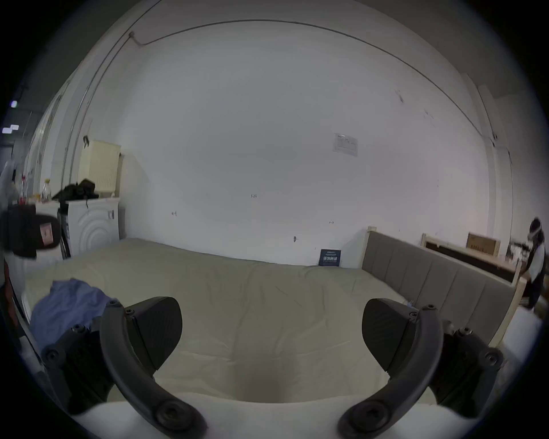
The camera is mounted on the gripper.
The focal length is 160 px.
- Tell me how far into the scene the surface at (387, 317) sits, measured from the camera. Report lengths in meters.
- 0.061 m
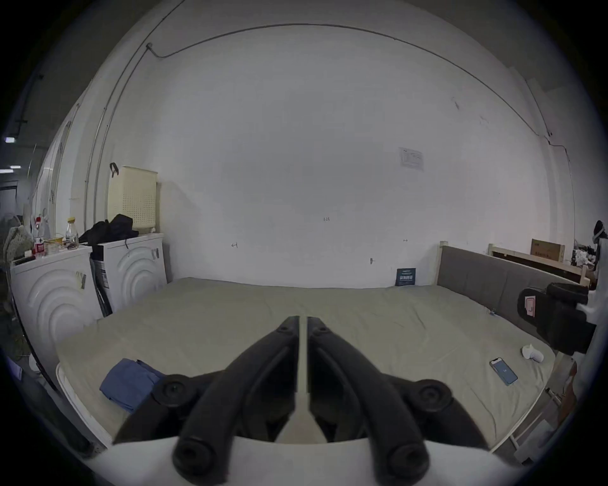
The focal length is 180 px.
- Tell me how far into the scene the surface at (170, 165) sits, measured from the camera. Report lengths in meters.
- 1.122 m
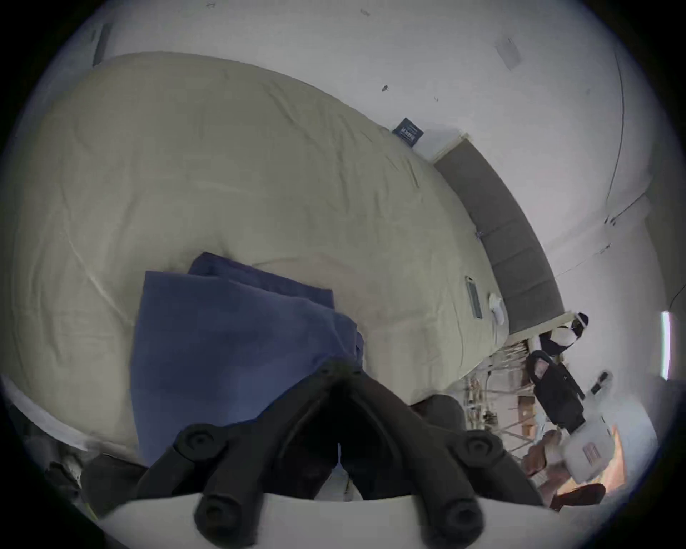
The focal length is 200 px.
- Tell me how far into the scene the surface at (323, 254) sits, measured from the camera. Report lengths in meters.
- 0.264 m
